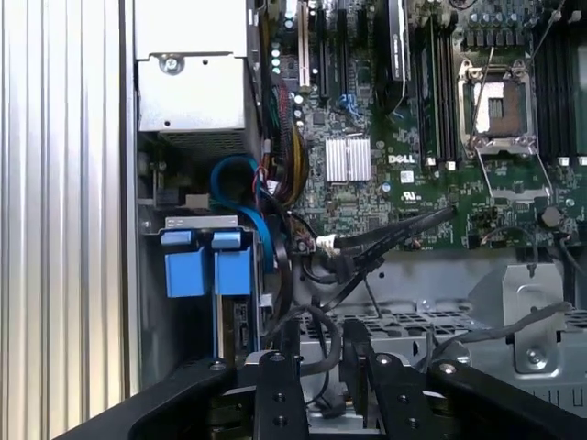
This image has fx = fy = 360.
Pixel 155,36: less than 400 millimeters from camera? yes
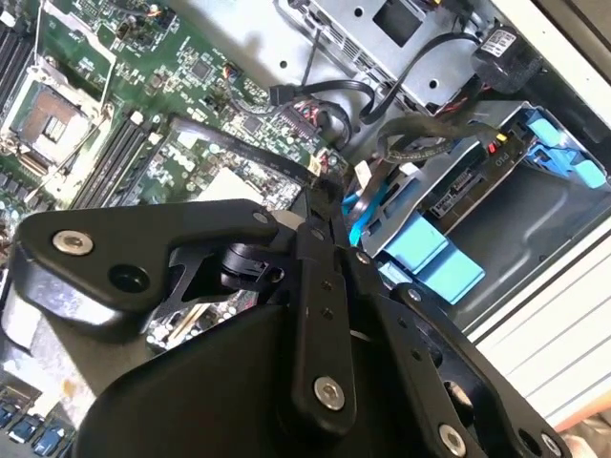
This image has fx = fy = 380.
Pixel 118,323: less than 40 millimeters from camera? no
